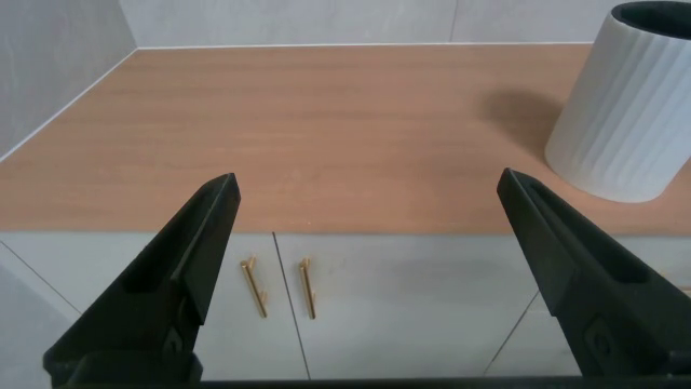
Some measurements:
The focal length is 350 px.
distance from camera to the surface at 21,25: 57.0 centimeters.
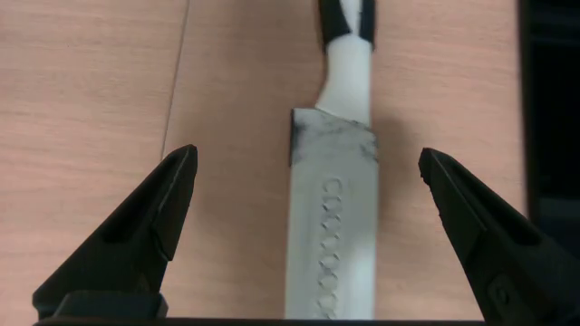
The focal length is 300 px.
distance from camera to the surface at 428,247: 14.4 centimeters.
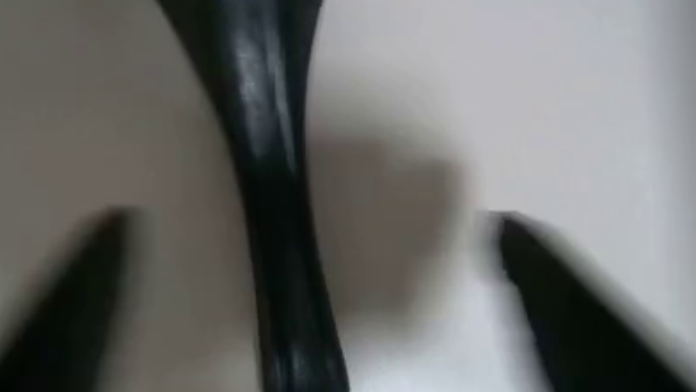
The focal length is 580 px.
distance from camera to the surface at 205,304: 15.4 centimeters.
